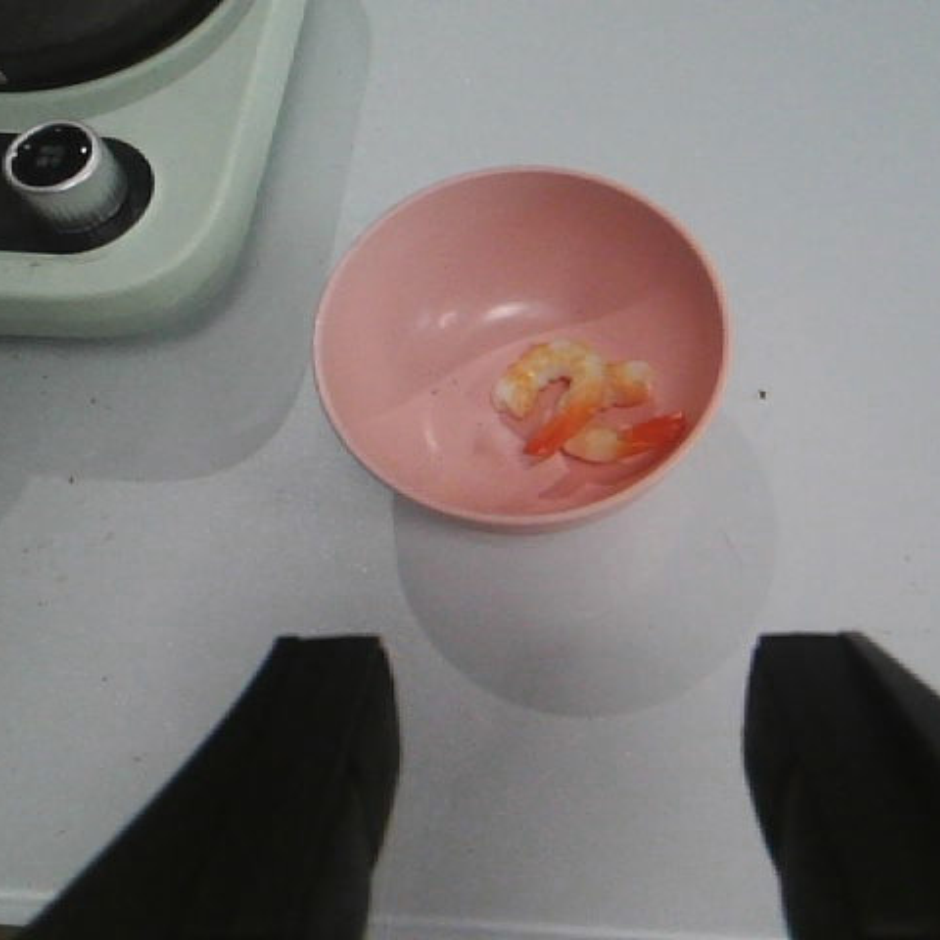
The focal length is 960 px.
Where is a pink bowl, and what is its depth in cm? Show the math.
Location: (496, 263)
Edges: (387, 481), (658, 210)
Apparent span = √((658 − 387)² + (481 − 210)²) = 383 px
True span ≈ 13.1 cm
Distance from the camera = focal length × true span ÷ apparent span = 960 × 13.1 ÷ 383 = 32.8 cm
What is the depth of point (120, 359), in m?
0.378
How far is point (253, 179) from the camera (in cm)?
35.8
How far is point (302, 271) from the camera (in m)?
0.395
